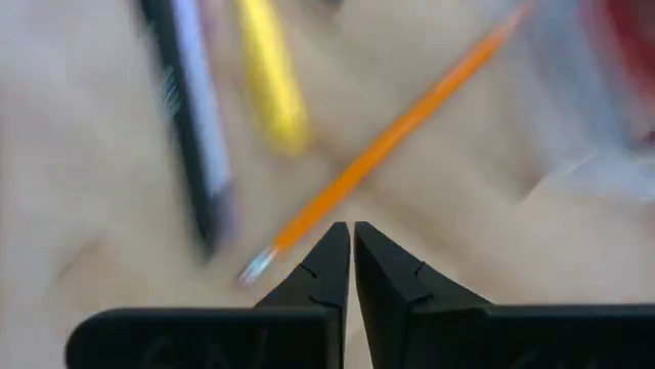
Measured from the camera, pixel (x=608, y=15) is 13.7 cm away.
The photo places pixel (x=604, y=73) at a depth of 14.0 cm.
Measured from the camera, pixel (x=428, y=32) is 13.9 cm away.
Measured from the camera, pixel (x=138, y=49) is 14.1 cm away.
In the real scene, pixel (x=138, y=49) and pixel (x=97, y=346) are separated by 14.3 cm, point to point.
